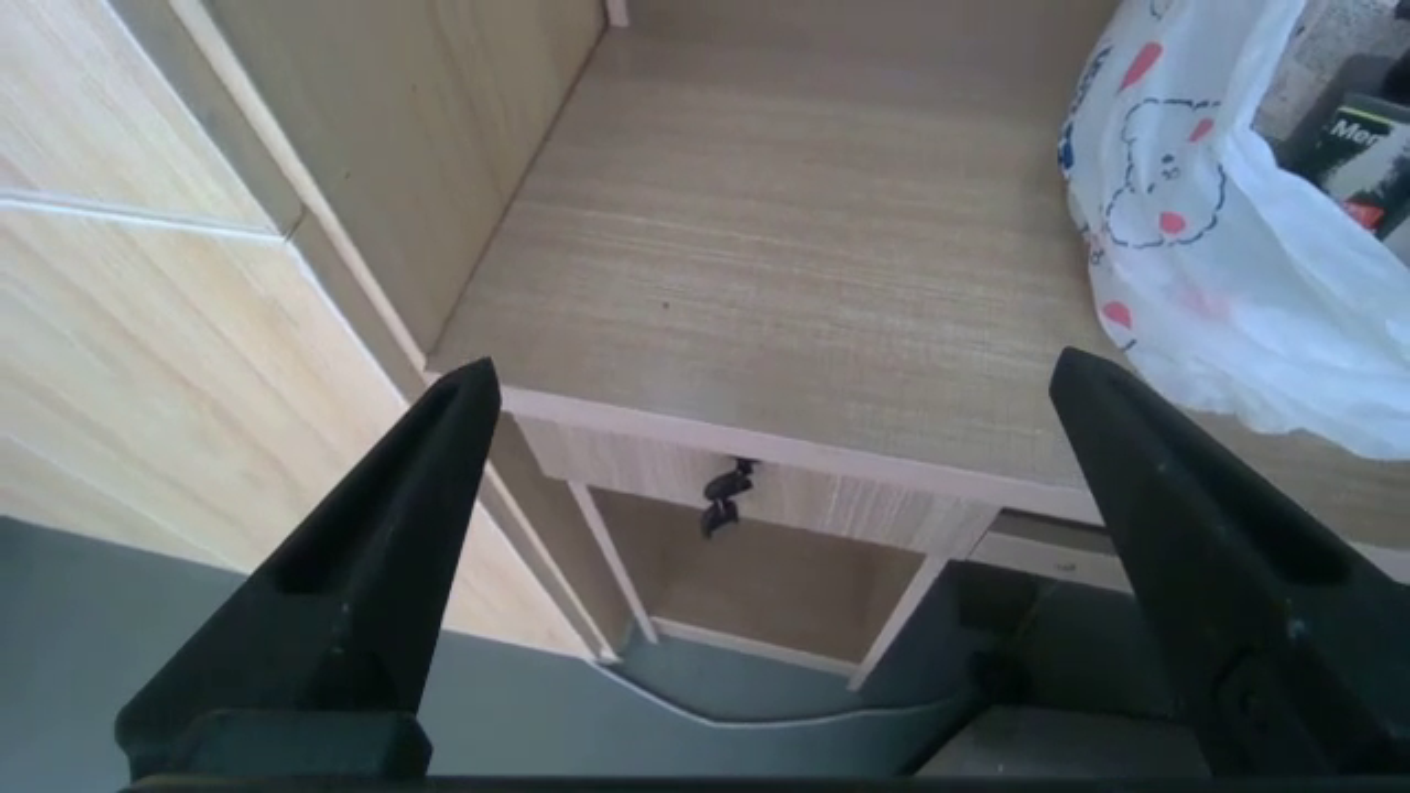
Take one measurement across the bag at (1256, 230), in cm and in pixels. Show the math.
True size ≈ 12.2 cm
Opposite edges: (1080, 230), (1362, 230)
Size in the image = 1362 - 1080 = 282 px
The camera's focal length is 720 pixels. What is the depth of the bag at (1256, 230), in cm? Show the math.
Depth = focal length × true size / size in the image = 720 × 12.2 / 282 = 31.1 cm
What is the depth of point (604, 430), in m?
0.388
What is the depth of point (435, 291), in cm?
38.8
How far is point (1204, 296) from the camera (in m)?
0.312
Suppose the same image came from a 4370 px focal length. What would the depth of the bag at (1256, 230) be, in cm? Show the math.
Depth = focal length × true size / size in the image = 4370 × 12.2 / 282 = 189.1 cm
